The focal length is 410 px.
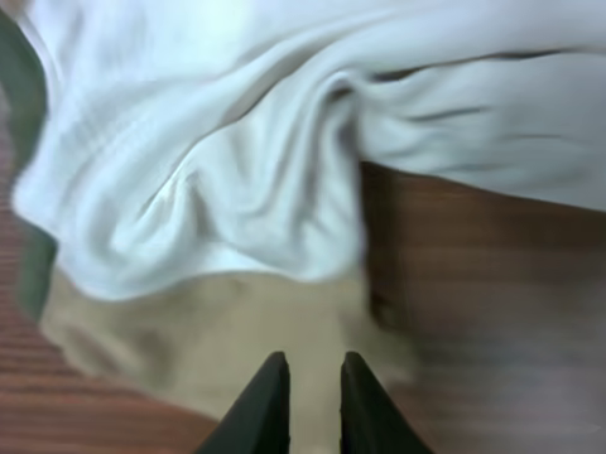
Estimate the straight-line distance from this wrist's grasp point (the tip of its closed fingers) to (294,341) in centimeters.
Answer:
5.1

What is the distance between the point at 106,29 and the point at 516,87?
0.419 ft

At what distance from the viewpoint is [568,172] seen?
0.428 feet

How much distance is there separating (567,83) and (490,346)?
0.307 feet

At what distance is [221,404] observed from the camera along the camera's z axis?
6.10 inches

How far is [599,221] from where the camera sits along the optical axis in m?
0.14

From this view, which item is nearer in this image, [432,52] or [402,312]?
[432,52]

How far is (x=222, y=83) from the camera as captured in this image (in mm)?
126

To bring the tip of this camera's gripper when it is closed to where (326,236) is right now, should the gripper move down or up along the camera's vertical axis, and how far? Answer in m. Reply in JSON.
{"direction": "up", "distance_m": 0.031}

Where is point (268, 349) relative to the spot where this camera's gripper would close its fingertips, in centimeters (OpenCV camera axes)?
(-1.5, 1.0, 5.3)

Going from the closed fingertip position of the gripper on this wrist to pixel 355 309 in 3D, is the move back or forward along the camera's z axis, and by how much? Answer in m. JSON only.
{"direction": "forward", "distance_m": 0.048}

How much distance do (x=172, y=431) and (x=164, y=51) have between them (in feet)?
0.46

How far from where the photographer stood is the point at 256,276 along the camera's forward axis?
0.14 meters

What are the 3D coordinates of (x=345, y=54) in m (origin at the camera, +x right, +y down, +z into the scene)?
(0.013, -0.052, 0.122)

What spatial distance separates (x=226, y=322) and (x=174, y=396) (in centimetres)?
3.7

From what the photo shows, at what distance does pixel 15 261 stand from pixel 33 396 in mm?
55

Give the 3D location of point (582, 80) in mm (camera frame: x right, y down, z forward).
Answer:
(86, -45, 122)

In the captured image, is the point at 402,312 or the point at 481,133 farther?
the point at 402,312

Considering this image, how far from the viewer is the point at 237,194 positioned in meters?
0.13

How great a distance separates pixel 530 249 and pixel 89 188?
0.492 ft

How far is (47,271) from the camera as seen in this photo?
14.8cm

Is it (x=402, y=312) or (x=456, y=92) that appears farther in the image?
(x=402, y=312)

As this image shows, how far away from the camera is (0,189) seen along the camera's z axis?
0.14m

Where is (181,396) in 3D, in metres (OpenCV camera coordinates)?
(-0.046, 0.064, 0.156)

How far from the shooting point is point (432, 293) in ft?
0.48
